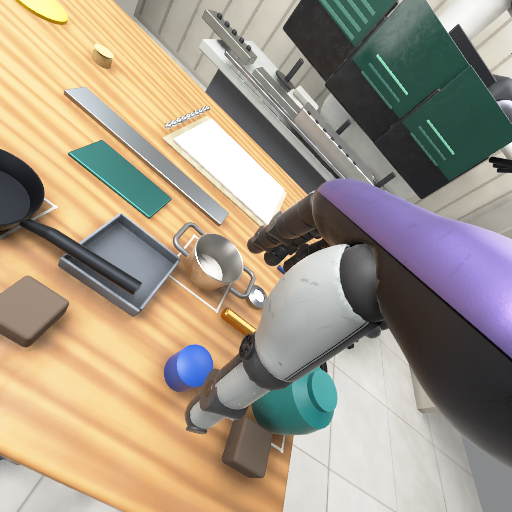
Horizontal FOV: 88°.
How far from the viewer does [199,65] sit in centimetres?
269.3

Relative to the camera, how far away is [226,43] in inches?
53.50

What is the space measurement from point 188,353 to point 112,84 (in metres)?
0.69

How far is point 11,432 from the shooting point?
278 millimetres

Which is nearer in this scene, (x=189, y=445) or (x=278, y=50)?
(x=189, y=445)

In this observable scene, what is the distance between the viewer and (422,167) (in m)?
1.73

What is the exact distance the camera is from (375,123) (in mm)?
1694

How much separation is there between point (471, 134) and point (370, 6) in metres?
0.92

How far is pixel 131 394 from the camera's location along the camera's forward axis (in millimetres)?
362

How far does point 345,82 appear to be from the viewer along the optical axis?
1609mm

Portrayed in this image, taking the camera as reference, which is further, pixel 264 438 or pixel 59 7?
pixel 59 7

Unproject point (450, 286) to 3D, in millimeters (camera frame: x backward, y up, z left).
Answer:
(-84, -10, -62)

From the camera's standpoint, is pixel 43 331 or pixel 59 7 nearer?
pixel 43 331

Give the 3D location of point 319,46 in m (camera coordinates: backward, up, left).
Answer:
(-1.611, 1.274, -0.386)

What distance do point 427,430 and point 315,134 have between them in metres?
2.50

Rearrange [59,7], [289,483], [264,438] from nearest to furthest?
[264,438] → [59,7] → [289,483]

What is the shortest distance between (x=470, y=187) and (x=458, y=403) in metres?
3.45

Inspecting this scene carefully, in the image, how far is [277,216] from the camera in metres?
0.28

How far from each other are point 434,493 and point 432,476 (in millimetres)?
104

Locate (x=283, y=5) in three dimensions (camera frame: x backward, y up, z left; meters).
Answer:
(-2.252, 2.129, -0.234)

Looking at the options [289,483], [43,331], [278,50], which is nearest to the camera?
[43,331]

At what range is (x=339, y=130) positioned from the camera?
5.817 feet

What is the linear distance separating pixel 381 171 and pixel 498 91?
0.79 m
